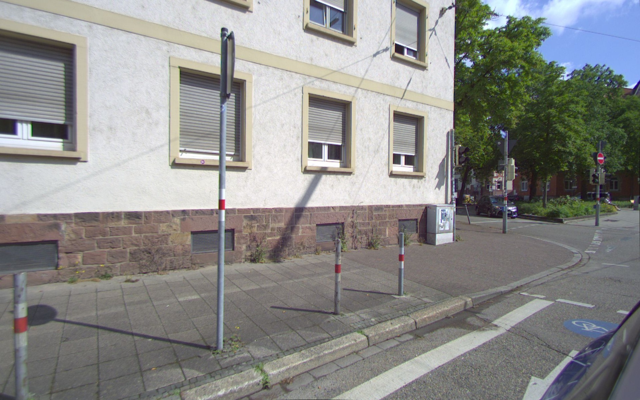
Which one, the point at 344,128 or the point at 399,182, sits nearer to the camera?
the point at 344,128

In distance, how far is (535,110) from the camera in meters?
25.0

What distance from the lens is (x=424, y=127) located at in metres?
9.46

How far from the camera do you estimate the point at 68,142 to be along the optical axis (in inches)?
202

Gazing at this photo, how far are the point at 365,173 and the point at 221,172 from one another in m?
3.65

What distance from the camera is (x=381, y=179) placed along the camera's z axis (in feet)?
28.1

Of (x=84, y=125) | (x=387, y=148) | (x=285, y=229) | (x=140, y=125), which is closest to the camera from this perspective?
(x=84, y=125)

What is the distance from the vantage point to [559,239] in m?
12.0

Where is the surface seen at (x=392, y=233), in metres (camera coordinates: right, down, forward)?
(2.02, 0.94, 8.73)

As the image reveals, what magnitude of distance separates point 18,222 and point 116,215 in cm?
118

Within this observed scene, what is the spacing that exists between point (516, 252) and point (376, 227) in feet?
12.5

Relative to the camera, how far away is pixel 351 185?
26.3ft

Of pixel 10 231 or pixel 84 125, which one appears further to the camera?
pixel 84 125

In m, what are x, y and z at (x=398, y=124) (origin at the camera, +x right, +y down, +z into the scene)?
(2.26, -1.89, 9.08)

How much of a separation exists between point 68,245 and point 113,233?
0.59 m

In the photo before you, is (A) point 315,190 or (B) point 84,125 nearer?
(B) point 84,125

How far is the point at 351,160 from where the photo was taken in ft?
26.3

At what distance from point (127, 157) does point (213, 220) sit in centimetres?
173

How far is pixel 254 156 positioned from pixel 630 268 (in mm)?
8247

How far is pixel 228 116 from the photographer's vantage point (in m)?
6.46

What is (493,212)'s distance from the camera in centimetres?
2233

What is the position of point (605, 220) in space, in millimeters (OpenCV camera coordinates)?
(17114, 1399, 19535)

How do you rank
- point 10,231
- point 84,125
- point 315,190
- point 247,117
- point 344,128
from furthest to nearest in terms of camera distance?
point 344,128
point 315,190
point 247,117
point 84,125
point 10,231
